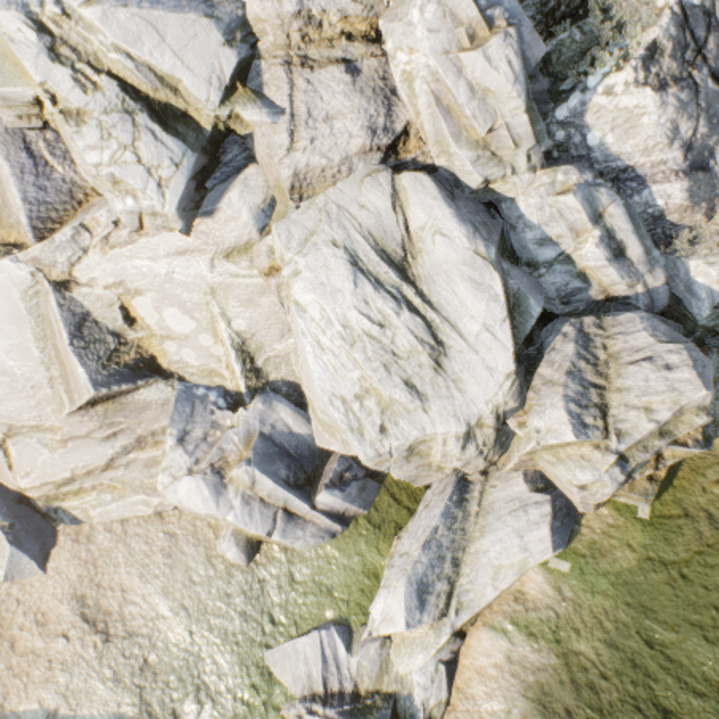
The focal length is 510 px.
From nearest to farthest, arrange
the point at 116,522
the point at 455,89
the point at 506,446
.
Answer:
the point at 455,89
the point at 506,446
the point at 116,522

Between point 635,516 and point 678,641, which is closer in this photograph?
point 678,641

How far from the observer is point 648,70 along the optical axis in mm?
9192

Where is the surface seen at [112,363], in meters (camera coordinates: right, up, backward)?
(-6.04, -0.04, -12.57)

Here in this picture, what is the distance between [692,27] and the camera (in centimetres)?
921

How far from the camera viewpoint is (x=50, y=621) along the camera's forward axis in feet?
44.7

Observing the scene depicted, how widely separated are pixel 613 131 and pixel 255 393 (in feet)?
32.0

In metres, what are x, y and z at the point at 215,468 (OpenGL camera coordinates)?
(-3.45, -2.55, -12.57)

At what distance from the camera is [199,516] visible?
13520 millimetres

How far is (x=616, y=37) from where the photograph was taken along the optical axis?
940 centimetres

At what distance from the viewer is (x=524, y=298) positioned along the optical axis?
998 centimetres

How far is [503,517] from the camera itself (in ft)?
36.3

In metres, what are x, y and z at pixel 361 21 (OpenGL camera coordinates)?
(0.05, 6.84, -9.67)

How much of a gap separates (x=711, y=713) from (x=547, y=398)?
17.3 feet

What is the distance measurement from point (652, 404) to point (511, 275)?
11.1 ft

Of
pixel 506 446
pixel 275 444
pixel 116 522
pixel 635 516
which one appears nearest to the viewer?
pixel 635 516

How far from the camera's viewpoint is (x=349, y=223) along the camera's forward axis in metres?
10.6

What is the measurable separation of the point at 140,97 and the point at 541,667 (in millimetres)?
13534

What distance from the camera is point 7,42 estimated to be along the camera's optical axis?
1013 cm

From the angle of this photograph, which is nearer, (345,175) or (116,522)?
(345,175)

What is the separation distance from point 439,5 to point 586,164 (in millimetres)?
4309

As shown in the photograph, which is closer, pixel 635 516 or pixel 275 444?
pixel 635 516

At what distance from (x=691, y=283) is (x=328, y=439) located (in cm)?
853
